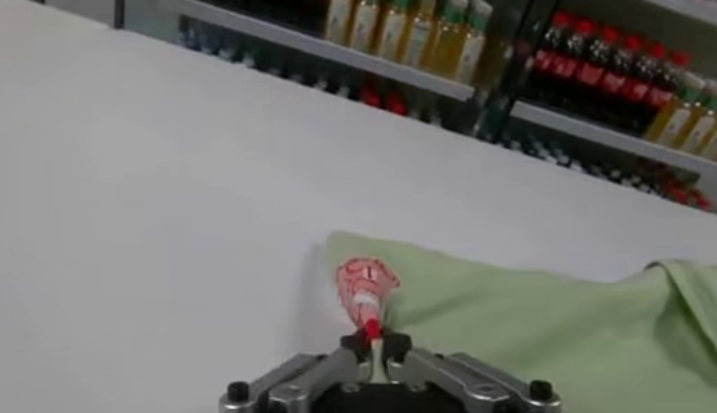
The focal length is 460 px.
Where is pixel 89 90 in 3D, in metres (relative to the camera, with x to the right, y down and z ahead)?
(-0.241, -0.103, 0.405)

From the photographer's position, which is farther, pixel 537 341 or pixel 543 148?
pixel 543 148

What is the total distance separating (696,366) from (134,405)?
1.192ft

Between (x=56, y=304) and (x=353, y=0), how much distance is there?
1.151 m

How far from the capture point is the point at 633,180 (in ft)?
4.936

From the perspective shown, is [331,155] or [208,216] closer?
[208,216]

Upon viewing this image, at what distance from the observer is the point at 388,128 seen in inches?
21.41

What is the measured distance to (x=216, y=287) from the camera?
0.253 m

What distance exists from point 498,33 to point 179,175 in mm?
1079

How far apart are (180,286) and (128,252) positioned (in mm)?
39

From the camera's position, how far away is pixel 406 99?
1.468 metres

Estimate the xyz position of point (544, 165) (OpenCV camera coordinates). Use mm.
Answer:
(240, -52, 600)

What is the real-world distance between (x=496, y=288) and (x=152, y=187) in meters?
0.252

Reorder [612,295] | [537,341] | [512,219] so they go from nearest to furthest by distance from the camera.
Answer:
[537,341], [612,295], [512,219]

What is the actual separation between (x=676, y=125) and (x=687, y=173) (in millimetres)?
354

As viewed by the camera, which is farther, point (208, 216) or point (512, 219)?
point (512, 219)

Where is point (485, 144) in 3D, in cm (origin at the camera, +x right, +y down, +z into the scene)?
(16.3, -7.9, 60.0)

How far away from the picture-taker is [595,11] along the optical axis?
1460 millimetres

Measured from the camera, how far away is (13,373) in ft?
0.588

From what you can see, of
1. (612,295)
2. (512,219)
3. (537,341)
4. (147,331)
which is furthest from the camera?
(512,219)

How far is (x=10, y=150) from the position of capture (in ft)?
0.988

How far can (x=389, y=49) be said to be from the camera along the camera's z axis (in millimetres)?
1242

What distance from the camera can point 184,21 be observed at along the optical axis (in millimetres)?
1458
